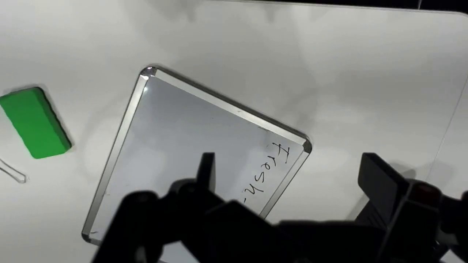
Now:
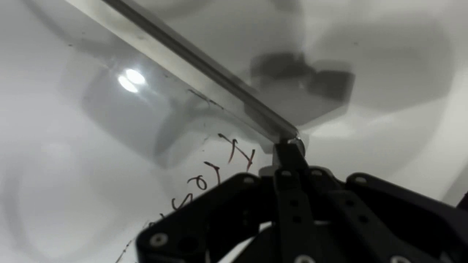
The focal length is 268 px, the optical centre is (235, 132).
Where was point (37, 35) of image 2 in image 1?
[194, 132]
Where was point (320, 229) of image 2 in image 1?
on the gripper
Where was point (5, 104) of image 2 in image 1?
[171, 151]
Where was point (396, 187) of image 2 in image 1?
on the gripper
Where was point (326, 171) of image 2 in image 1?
on the gripper
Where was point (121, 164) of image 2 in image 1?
hidden
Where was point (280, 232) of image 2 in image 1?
on the gripper
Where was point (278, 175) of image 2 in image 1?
on the gripper
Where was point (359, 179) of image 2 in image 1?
on the gripper
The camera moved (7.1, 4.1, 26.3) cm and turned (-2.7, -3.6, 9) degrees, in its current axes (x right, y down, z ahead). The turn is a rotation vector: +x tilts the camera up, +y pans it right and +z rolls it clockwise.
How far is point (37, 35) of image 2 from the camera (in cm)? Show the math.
Match in image 1: (194, 132)
Lens distortion: small
Corrected for the turn = (194, 132) rotated by (2.7, 3.6, -9) degrees = (211, 125)
Parallax in x = 211 − 37 = 174 px
Pixels from centre = 211 − 235 = -24 px
Depth = (focal length × move right − pixels from centre × move ahead) ÷ parallax = (268 × 7.1 − (-24) × 26.3) ÷ 174 = (1902.8 − (-631.2)) ÷ 174 = 2534 ÷ 174 = 14.6 cm
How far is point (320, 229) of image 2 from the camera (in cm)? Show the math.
Match in image 1: it moves with the camera, so can't triangulate
Depth by eye ≈ 9.2 cm
